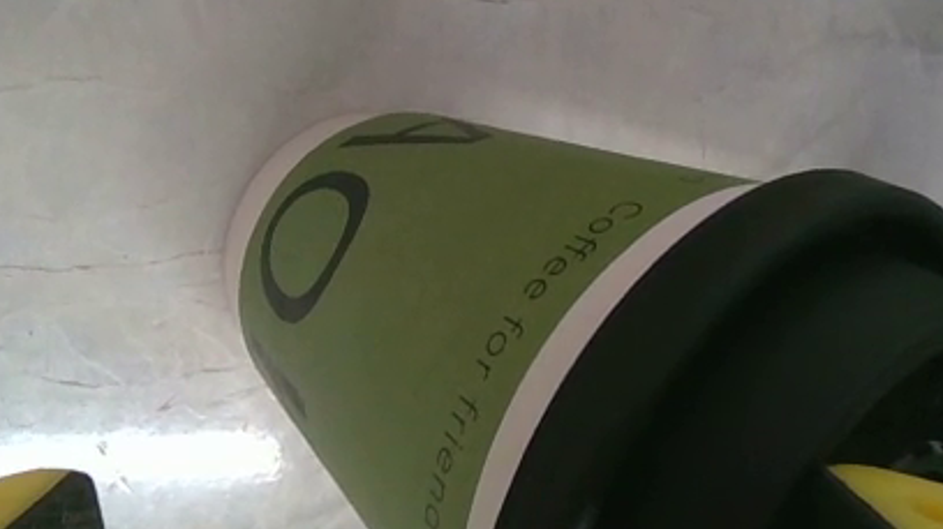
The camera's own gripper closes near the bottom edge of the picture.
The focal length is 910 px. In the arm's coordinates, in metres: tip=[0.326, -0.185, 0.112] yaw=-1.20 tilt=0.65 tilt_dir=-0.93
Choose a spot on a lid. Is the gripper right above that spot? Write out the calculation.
Lid: pixel (750, 446)
Where the gripper would land: (443, 515)
Error right in the picture ≈ 0.020 m
Error up in the picture ≈ 0.012 m
Picture right, in the arm's axes = (cos(yaw), sin(yaw)) = (cos(-1.20), sin(-1.20)) = (0.362, -0.932)
Picture up, in the arm's axes = (-sin(yaw), cos(yaw)) = (0.932, 0.362)
Move = error right * picture right + error up * picture up = 0.020 * (0.362, -0.932) + 0.012 * (0.932, 0.362) = (0.018, -0.014) m
New position = tip + move = (0.326, -0.185) + (0.018, -0.014) = (0.344, -0.199) m
Distance to move = sqrt(0.018^2 + (-0.014)^2) = 0.023 m
Lined up (within 0.02 m)? 0.023 >= 0.02, so no
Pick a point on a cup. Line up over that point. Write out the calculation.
Cup: pixel (449, 308)
Where the gripper would land: (443, 515)
Error right in the picture ≈ 0.015 m
Error up in the picture ≈ 0.012 m
Picture right, in the arm's axes = (cos(yaw), sin(yaw)) = (cos(-1.20), sin(-1.20)) = (0.362, -0.932)
Picture up, in the arm's axes = (-sin(yaw), cos(yaw)) = (0.932, 0.362)
Move = error right * picture right + error up * picture up = 0.015 * (0.362, -0.932) + 0.012 * (0.932, 0.362) = (0.017, -0.010) m
New position = tip + move = (0.326, -0.185) + (0.017, -0.010) = (0.343, -0.195) m
Distance to move = sqrt(0.017^2 + (-0.010)^2) = 0.01972 m
Lined up already (within 0.02 m)? 0.01972 < 0.02, so yes
